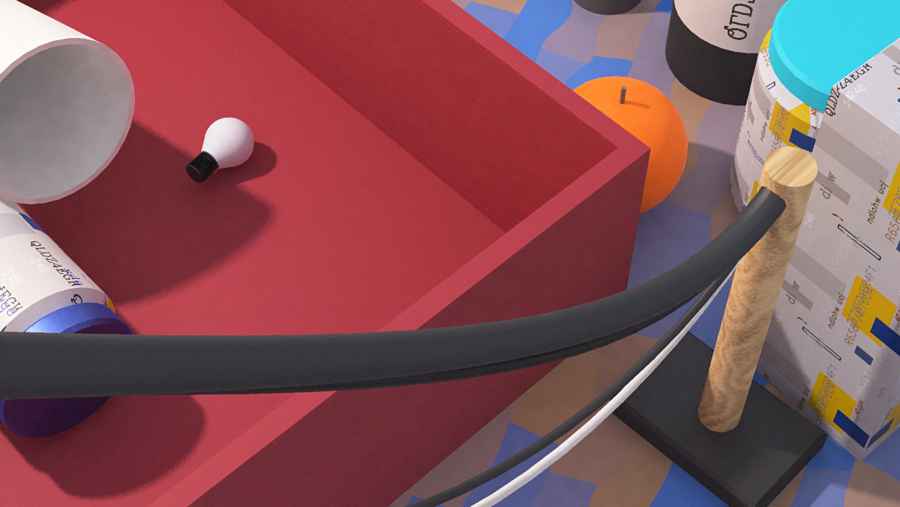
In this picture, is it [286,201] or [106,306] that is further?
[286,201]

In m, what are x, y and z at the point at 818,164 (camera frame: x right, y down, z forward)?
(0.144, -0.035, 0.577)

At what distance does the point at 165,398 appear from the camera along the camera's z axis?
2.241ft

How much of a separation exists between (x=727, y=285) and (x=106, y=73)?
0.318 meters

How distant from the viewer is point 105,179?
30.00 inches

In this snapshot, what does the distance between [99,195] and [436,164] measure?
173 millimetres

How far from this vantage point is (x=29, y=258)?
645 millimetres

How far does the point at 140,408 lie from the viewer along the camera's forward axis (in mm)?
680

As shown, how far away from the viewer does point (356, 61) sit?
75.9cm

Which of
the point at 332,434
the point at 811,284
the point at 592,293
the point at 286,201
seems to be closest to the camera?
the point at 332,434

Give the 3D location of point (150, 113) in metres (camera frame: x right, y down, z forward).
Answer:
(-0.160, -0.075, 0.790)

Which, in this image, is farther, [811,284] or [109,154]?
[109,154]

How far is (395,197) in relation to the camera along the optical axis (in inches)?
29.75

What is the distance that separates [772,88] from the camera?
67.7cm

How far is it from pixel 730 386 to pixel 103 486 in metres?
0.279

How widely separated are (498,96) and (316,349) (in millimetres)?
357

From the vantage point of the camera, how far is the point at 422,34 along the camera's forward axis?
69.2 centimetres
